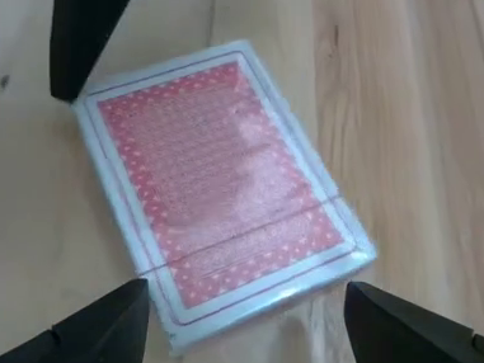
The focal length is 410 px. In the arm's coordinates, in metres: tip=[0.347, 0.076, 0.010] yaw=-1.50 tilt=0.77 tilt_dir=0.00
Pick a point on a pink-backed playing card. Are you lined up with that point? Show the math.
Pink-backed playing card: at (244, 232)
Spot straight below the gripper: (245, 302)
Gap right in the image ~ -0.001 m
Gap up in the image ~ 0.021 m
Image right, in the arm's axes = (cos(yaw), sin(yaw)) = (cos(-1.50), sin(-1.50)) = (0.071, -0.997)
Image up, in the arm's axes = (-sin(yaw), cos(yaw)) = (0.997, 0.071)
Move = gap right * image right + gap up * image up = -0.001 * (0.071, -0.997) + 0.021 * (0.997, 0.071) = (0.021, 0.002) m
New position = tip + move = (0.347, 0.076) + (0.021, 0.002) = (0.368, 0.078) m
Distance to move = sqrt(0.021**2 + 0.002**2) = 0.021 m
Lined up (within 0.02 m)? 0.021 >= 0.02, so no
